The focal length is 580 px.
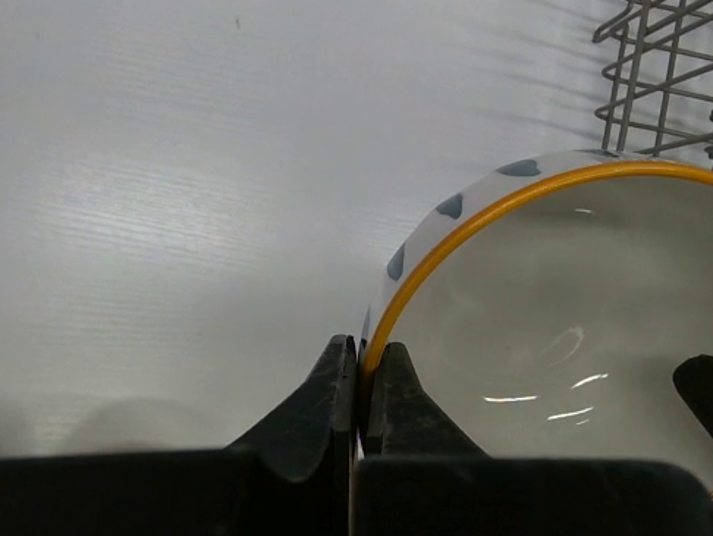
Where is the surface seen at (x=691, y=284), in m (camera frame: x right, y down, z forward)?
(0.092, 0.004, 0.151)

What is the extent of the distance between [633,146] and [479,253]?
33.7cm

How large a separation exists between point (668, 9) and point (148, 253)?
16.09 inches

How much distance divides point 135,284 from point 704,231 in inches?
12.64

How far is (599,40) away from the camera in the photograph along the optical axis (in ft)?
1.41

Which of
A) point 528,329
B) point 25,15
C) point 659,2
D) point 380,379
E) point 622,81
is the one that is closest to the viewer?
point 380,379

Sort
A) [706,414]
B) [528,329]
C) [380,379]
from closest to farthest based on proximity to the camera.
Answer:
[380,379] → [706,414] → [528,329]

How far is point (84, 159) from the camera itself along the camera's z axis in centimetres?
36.1

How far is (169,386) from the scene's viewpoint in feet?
1.21

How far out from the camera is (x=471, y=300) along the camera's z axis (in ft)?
0.54

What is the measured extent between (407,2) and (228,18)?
12.2 cm

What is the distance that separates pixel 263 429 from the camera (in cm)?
8.7

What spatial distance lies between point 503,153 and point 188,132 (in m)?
0.22

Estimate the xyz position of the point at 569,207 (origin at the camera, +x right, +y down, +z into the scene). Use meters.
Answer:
(0.056, -0.016, 0.148)

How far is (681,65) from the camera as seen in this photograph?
1.423ft

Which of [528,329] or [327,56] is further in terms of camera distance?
[327,56]

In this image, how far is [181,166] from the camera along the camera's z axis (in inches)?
14.65

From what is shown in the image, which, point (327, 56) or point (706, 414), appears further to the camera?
point (327, 56)

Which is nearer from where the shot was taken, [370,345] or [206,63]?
[370,345]

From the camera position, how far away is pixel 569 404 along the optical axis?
0.17 m

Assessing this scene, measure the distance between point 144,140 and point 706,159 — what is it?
1.350 feet

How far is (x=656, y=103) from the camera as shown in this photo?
431 millimetres

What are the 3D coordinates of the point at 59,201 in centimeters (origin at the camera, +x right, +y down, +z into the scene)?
(-17.8, -3.9, 35.8)
